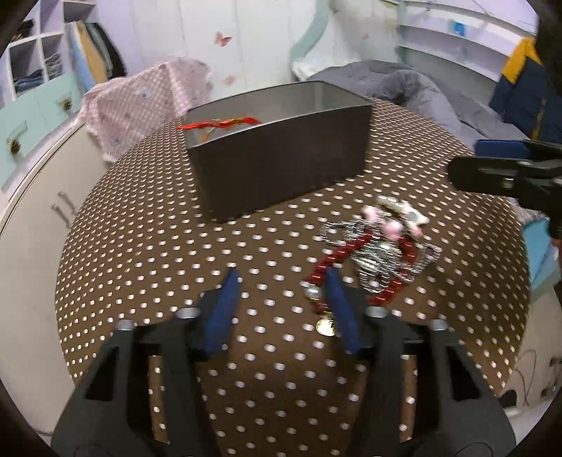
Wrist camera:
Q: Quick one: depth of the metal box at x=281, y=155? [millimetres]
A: 141 mm
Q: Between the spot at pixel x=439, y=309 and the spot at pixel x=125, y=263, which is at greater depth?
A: The spot at pixel x=125, y=263
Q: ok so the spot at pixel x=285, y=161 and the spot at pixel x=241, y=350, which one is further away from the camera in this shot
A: The spot at pixel x=285, y=161
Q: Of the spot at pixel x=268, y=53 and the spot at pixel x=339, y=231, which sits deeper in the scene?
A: The spot at pixel x=268, y=53
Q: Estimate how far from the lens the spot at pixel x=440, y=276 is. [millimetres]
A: 112 mm
